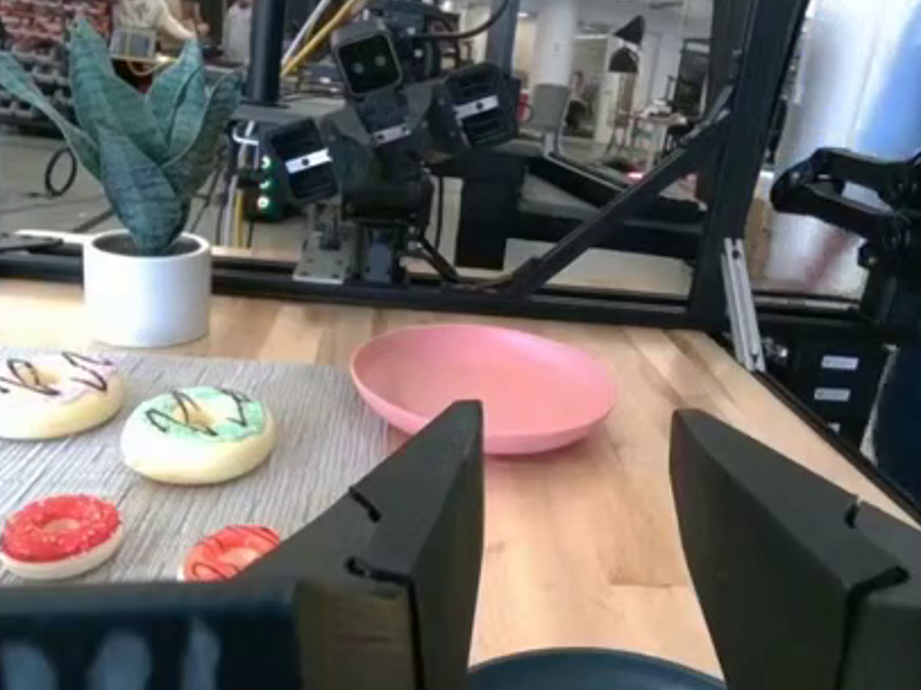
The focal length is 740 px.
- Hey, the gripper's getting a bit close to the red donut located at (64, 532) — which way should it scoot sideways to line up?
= left
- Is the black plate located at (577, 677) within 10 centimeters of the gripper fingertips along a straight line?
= no
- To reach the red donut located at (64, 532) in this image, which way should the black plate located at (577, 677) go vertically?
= up
